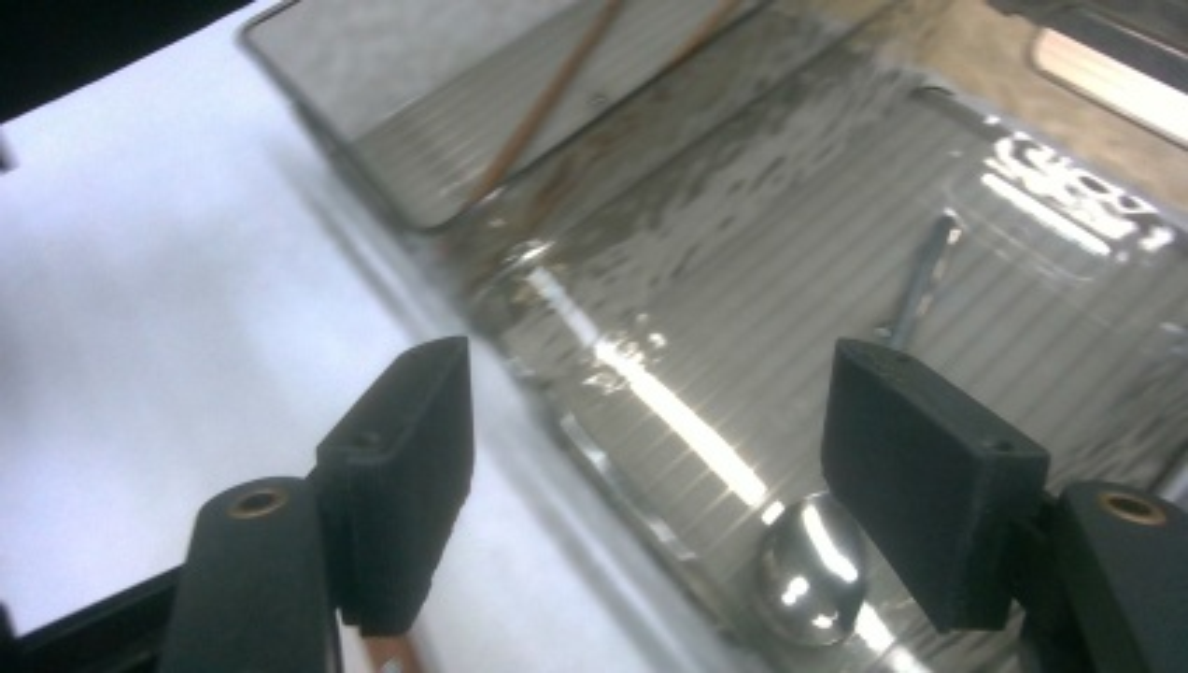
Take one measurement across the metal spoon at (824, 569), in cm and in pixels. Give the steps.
True size: about 3.5 cm
Edges: (757, 569), (867, 569)
Size in pixels = 867 - 757 = 110 px
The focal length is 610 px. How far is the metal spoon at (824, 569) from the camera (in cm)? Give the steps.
Distance = focal length * true size / size in pixels = 610 * 3.5 / 110 = 19.4 cm
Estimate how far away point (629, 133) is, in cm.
21.9
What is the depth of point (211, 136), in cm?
33.5
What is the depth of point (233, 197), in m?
0.313
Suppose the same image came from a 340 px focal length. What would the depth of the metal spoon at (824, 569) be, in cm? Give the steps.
Distance = focal length * true size / size in pixels = 340 * 3.5 / 110 = 10.8 cm
